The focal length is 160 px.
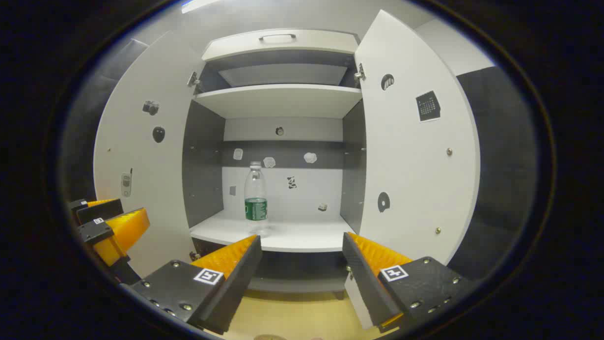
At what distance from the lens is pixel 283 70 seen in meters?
0.469

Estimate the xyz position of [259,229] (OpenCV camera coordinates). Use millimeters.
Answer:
(-112, 178, 379)

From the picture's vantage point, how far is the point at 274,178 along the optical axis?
0.580 metres

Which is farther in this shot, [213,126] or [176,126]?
[213,126]

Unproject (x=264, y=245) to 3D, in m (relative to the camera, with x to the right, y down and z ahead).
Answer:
(-0.087, 0.201, 0.322)

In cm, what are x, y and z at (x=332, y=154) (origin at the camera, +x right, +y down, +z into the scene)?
(11.9, -7.0, 59.6)

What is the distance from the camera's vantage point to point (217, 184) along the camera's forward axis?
1.740 ft

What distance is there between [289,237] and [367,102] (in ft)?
1.397

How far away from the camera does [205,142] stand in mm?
443

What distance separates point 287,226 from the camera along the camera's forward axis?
45.6cm

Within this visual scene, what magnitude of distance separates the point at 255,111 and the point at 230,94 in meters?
0.167

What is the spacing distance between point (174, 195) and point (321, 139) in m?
0.536

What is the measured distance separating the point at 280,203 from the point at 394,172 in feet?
1.456

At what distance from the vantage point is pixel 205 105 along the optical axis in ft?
1.305

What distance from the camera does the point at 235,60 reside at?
35.9 centimetres

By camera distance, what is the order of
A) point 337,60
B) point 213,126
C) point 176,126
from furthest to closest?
1. point 213,126
2. point 337,60
3. point 176,126

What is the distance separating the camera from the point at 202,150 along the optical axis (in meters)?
0.427

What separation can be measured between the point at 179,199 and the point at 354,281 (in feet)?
1.702

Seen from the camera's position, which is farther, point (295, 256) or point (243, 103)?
point (295, 256)

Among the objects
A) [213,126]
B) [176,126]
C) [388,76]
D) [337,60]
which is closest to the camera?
[388,76]

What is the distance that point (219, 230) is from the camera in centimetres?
36.2

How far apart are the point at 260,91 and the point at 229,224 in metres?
0.450

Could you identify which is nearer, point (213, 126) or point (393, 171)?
point (393, 171)
